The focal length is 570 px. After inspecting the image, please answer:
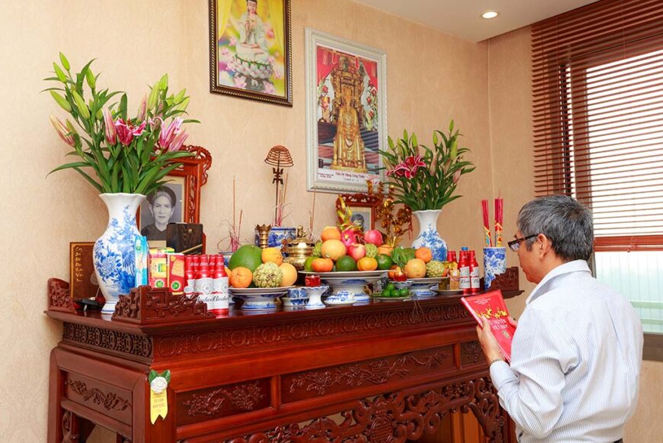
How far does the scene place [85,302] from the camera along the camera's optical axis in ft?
6.48

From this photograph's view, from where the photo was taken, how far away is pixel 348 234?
7.72 feet

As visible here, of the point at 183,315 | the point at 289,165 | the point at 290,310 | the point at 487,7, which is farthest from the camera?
the point at 487,7

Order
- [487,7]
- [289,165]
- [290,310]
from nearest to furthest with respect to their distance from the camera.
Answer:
[290,310] → [289,165] → [487,7]

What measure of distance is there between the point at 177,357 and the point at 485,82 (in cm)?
308

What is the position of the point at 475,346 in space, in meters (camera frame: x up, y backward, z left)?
(-0.55, -2.48, -0.63)

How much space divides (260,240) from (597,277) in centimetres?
211

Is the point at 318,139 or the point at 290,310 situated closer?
the point at 290,310

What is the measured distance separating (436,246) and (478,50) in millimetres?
1718

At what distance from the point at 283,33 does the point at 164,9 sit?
600 millimetres

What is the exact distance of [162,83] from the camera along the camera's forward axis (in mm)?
2019

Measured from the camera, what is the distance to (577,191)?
3458 millimetres

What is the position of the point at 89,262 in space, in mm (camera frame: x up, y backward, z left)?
(-152, -2128, 893)

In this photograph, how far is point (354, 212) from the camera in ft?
9.97

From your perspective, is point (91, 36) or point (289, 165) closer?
point (91, 36)

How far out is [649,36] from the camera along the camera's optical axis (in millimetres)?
3193

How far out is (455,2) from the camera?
3.25 m

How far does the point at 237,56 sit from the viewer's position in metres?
2.65

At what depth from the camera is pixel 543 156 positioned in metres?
3.64

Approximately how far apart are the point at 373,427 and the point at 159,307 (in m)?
0.94

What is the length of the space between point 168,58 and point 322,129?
0.86m

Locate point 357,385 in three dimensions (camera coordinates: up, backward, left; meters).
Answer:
(-0.59, -2.04, -0.09)

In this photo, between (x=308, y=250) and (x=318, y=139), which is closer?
(x=308, y=250)
